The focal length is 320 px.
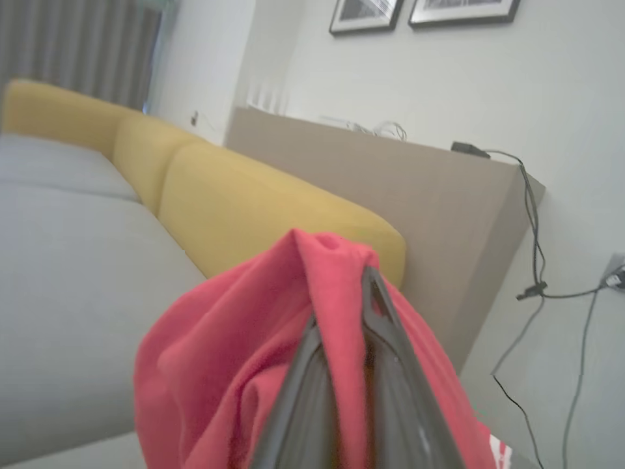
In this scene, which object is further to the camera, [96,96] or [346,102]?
[96,96]

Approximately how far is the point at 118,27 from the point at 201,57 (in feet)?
4.095

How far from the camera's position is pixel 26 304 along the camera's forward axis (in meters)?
0.599

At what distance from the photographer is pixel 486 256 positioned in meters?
0.710

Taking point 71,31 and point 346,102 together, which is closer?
point 346,102

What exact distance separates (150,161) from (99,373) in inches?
46.66

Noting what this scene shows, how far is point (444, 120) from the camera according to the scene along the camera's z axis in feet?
3.291

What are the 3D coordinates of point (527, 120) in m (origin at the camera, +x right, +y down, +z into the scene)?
(0.598, -0.319, 0.811)

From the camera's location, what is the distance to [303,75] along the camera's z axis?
5.360ft

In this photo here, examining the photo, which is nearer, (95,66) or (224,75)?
(224,75)

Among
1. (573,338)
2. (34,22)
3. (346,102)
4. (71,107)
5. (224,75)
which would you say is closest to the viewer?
(573,338)

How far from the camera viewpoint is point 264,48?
5.359ft

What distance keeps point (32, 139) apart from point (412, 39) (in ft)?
6.844

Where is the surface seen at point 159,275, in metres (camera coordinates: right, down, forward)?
(-0.379, 0.103, 0.839)

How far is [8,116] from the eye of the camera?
191.0 centimetres

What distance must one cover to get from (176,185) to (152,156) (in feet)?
1.195

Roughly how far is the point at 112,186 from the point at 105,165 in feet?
1.530

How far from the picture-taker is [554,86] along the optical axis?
762mm

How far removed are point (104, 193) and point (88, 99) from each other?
1.128 m

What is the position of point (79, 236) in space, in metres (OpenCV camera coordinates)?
(-0.623, 0.004, 0.910)

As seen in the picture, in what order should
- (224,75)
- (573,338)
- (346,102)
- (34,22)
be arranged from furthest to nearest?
(34,22) > (224,75) > (346,102) > (573,338)

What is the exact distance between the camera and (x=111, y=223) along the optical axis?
1.063 metres

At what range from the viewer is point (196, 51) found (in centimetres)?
207.9
